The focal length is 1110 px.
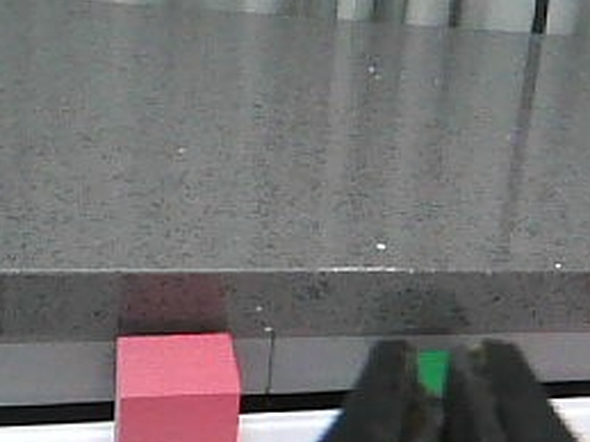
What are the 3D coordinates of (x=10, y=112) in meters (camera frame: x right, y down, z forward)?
(-0.202, -0.079, 0.845)

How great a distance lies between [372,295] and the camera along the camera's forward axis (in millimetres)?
655

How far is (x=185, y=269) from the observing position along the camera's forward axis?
63.1cm

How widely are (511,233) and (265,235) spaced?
6.28 inches

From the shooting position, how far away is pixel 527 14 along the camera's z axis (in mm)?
1286

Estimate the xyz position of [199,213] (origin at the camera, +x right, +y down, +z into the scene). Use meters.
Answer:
(-0.058, -0.005, 0.703)

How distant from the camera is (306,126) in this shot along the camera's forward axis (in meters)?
0.878

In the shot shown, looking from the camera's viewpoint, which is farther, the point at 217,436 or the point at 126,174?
the point at 126,174

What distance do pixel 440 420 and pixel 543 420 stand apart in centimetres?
1.8

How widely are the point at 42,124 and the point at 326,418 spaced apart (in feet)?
1.013

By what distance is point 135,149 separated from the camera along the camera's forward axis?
79.8cm

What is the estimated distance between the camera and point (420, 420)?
0.360 ft

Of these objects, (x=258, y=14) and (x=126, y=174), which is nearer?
(x=126, y=174)

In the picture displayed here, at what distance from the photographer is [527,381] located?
10.9cm

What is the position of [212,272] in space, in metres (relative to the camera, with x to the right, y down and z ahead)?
(-0.044, 0.028, 0.633)

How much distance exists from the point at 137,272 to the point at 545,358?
26.0 cm

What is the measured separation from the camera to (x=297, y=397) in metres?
0.689

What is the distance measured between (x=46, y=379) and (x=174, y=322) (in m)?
0.077

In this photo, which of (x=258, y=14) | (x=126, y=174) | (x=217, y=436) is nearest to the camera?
(x=217, y=436)

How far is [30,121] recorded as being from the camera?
82.8 cm

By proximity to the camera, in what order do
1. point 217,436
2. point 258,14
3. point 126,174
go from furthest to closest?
point 258,14 → point 126,174 → point 217,436

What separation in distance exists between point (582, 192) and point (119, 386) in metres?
0.374
